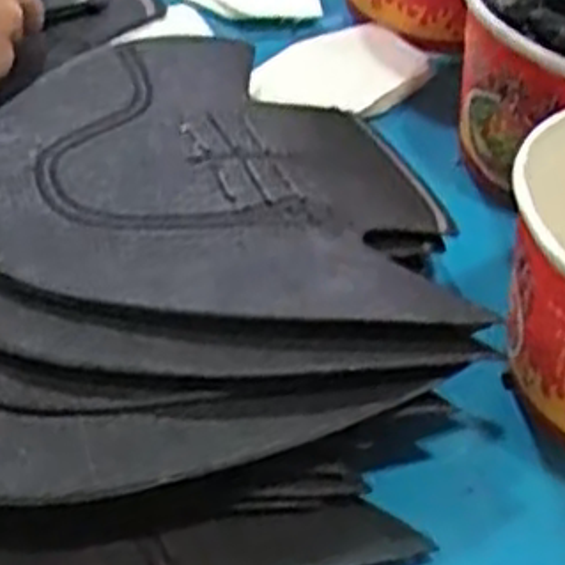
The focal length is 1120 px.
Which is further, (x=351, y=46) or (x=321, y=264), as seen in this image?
(x=351, y=46)

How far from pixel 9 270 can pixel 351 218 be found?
0.120 m

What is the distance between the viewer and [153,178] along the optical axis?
1.297 feet

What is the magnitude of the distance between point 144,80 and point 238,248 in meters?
0.108

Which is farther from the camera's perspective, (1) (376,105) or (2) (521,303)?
(1) (376,105)

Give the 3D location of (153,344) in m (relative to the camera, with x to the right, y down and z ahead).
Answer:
(-0.039, 0.019, 0.341)

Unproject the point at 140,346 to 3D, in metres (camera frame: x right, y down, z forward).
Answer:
(-0.043, 0.019, 0.341)

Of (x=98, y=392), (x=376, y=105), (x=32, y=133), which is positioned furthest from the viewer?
(x=376, y=105)

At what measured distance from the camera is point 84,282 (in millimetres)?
355

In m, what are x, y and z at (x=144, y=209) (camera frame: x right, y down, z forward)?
(-0.047, -0.025, 0.383)

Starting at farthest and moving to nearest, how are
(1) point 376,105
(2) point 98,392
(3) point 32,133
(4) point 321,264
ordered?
(1) point 376,105 → (3) point 32,133 → (4) point 321,264 → (2) point 98,392

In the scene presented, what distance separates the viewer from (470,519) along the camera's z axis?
0.365m

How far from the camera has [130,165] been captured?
0.401 metres

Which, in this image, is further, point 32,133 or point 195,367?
point 32,133

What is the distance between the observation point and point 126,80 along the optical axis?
0.444 meters

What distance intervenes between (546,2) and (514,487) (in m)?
0.193

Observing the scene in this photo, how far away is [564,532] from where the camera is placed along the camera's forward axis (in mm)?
367

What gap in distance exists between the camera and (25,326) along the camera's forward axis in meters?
0.350

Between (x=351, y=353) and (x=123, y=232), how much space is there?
0.286 feet

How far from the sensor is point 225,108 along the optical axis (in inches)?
17.47

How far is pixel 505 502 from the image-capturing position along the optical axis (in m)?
0.373

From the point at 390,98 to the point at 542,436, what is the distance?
0.201 m

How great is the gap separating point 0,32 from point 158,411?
20.9 cm
